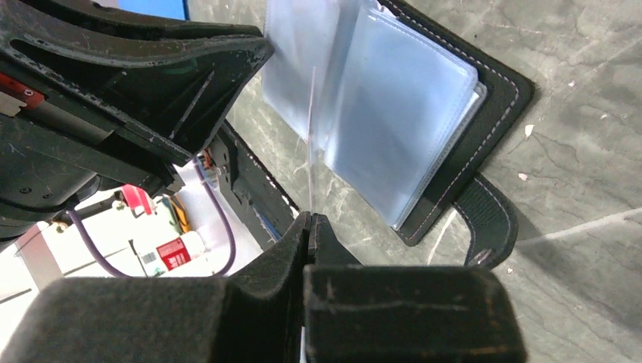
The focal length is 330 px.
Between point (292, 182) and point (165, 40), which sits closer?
point (165, 40)

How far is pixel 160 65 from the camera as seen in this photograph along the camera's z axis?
143 mm

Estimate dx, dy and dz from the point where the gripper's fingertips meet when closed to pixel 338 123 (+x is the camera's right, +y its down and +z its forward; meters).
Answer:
(0.012, -0.050, 0.032)

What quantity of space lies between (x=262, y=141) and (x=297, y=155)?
5.5cm

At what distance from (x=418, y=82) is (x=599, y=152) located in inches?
2.53

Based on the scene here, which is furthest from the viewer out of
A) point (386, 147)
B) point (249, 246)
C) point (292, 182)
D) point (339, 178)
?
point (249, 246)

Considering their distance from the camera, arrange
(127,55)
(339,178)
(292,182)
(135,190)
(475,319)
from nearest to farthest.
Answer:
(475,319), (127,55), (339,178), (292,182), (135,190)

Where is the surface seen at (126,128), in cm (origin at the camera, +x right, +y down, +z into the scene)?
(-8.8, -2.2, 14.3)

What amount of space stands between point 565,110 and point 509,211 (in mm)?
42

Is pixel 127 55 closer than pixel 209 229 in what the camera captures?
Yes

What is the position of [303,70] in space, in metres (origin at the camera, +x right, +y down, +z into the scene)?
(-0.013, -0.060, 0.180)

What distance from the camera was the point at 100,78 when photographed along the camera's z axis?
13.2 cm

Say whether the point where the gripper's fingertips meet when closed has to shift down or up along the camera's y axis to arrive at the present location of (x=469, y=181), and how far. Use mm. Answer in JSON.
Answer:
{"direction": "up", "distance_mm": 18}

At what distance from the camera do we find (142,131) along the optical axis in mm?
150

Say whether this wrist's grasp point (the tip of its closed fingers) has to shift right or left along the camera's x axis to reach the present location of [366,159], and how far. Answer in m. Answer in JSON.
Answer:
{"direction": "right", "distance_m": 0.026}

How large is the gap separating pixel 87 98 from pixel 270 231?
0.762 ft

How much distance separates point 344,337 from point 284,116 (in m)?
0.195

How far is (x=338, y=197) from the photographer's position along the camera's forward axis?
0.736ft

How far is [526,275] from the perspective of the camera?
13.3cm

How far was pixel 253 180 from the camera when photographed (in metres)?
0.340

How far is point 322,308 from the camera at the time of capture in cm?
3.1

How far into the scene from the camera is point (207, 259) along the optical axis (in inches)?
29.19

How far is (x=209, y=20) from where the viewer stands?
0.290m

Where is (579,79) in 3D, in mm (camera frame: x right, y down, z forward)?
(75, -30, 97)

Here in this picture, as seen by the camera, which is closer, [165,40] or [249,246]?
[165,40]

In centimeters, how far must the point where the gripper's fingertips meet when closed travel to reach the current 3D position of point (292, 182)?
12.9

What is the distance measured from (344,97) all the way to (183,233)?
2.366 ft
